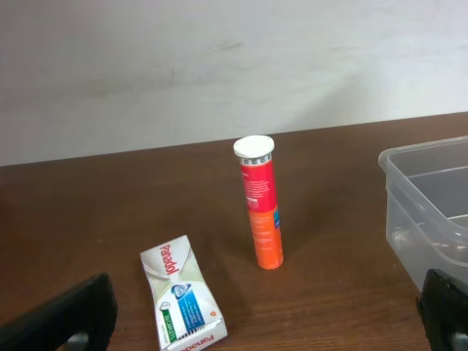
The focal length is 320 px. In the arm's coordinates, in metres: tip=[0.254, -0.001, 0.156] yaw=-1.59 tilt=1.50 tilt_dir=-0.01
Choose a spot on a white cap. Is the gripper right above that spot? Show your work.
White cap: pixel (253, 146)
Spot straight below the gripper: below the picture
Gap right in the picture ≈ -0.017 m
Gap up in the picture ≈ 0.178 m
Picture right, in the arm's axes = (cos(yaw), sin(yaw)) = (cos(-1.59), sin(-1.59)) = (-0.019, -1.000)
Picture up, in the arm's axes = (-sin(yaw), cos(yaw)) = (1.000, -0.019)
Move = gap right × picture right + gap up × picture up = -0.017 × (-0.019, -1.000) + 0.178 × (1.000, -0.019) = (0.178, 0.014) m
Goal = tip + move = (0.254, -0.001) + (0.178, 0.014) = (0.432, 0.013) m
Distance to move = √(0.178² + 0.014²) = 0.179 m
Lined up (within 0.02 m)? 0.179 ≥ 0.02, so no
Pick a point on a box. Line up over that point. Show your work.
Box: pixel (188, 316)
Spot straight below the gripper: below the picture
Gap right in the picture ≈ -0.079 m
Gap up in the picture ≈ 0.095 m
Picture right, in the arm's axes = (cos(yaw), sin(yaw)) = (cos(-1.59), sin(-1.59)) = (-0.019, -1.000)
Picture up, in the arm's axes = (-sin(yaw), cos(yaw)) = (1.000, -0.019)
Move = gap right × picture right + gap up × picture up = -0.079 × (-0.019, -1.000) + 0.095 × (1.000, -0.019) = (0.097, 0.077) m
Goal = tip + move = (0.254, -0.001) + (0.097, 0.077) = (0.351, 0.076) m
Distance to move = √(0.097² + 0.077²) = 0.124 m
Lined up before moving (within 0.02 m)? 0.124 ≥ 0.02, so no
